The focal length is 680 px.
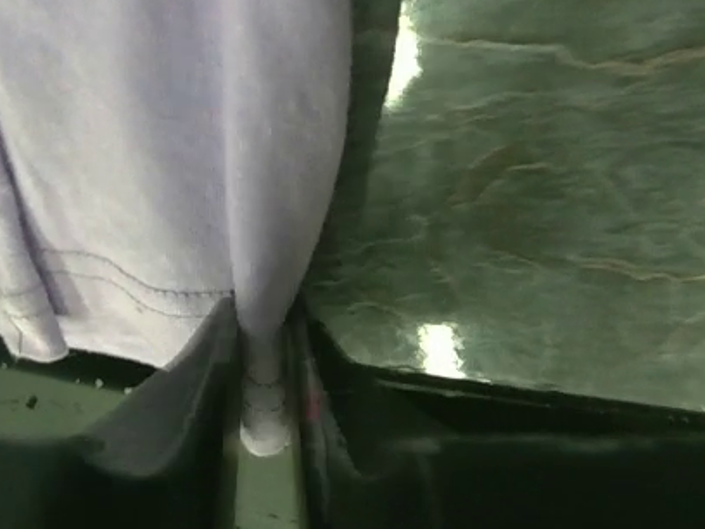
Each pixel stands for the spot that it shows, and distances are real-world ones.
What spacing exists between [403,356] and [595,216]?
5.1 centimetres

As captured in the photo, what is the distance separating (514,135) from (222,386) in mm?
62

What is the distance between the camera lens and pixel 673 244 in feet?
0.374

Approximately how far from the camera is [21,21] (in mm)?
132

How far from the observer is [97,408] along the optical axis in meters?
0.206

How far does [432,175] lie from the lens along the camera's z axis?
12.2 cm

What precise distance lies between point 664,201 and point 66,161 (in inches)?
4.74

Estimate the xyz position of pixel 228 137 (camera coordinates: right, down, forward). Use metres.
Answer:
(-0.023, -0.024, 0.124)

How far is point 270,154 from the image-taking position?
12.1cm

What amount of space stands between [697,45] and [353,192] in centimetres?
6.0

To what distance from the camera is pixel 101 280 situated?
0.538 ft

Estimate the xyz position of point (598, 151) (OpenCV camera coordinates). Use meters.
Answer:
(0.038, -0.018, 0.110)

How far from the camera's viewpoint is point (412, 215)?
0.421ft

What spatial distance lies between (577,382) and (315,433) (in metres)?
0.071

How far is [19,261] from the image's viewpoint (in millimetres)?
168

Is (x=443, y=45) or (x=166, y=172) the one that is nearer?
(x=443, y=45)

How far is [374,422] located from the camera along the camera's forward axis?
0.274 feet

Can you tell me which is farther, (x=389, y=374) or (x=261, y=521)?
(x=261, y=521)

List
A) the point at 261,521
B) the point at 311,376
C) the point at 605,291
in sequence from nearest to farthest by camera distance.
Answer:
the point at 311,376, the point at 605,291, the point at 261,521

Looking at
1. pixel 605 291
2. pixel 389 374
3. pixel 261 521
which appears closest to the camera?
pixel 605 291

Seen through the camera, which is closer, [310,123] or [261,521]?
[310,123]

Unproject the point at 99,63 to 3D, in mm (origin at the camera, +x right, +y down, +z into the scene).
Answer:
(-51, -41, 129)
